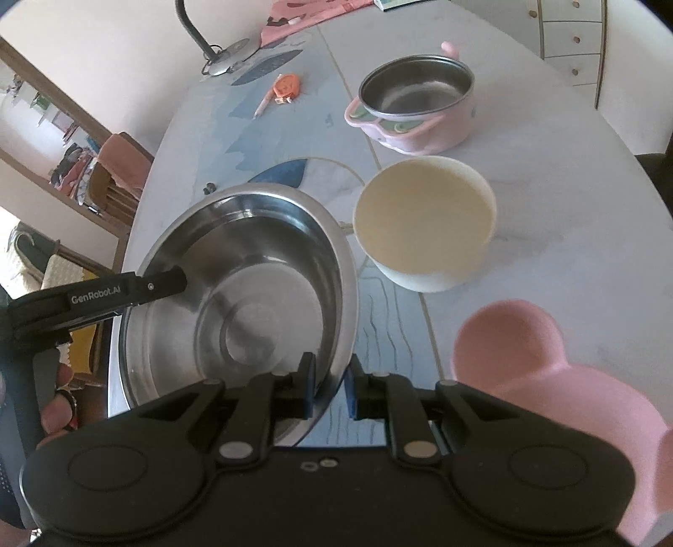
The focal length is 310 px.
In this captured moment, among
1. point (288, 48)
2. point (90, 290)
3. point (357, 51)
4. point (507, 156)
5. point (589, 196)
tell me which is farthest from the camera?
point (288, 48)

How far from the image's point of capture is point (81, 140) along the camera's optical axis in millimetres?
2122

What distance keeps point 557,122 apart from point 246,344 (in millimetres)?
395

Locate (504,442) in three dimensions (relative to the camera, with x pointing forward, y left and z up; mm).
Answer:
(53, -38, -34)

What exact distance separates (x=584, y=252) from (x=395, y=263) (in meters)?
0.176

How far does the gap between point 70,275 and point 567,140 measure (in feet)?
7.051

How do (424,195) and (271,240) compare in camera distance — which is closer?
(271,240)

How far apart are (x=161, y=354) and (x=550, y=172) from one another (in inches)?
14.81

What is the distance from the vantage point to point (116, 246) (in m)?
1.930

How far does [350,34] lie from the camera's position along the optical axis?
1.658ft

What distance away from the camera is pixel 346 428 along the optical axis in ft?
0.786

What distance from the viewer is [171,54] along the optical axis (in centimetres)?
76.1

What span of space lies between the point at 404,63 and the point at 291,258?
28.4cm

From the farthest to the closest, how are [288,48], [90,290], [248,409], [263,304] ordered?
[288,48] > [263,304] > [90,290] > [248,409]

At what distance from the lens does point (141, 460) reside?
1.82 inches

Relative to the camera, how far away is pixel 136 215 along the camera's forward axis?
1.791 feet

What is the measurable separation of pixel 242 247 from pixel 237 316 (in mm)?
45

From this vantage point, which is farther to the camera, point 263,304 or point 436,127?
point 436,127

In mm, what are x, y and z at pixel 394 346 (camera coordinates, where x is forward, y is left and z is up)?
(252, -53, -49)

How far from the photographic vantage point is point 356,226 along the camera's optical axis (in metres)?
0.239

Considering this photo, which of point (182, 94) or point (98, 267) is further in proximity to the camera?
point (98, 267)

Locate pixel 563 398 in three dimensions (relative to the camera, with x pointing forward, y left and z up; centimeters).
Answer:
(14.7, -14.7, -7.0)

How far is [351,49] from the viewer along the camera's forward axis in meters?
0.471
